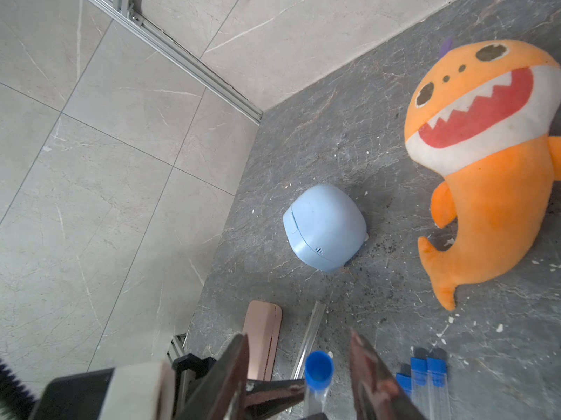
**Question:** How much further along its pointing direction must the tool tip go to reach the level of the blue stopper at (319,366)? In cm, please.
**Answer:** 1.5 centimeters

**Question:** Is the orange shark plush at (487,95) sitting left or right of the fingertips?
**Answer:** right

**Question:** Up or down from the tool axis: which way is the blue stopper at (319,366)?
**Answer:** down

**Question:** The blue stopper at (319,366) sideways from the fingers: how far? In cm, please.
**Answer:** 0.9 centimeters right

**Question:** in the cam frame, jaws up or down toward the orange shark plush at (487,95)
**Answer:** up

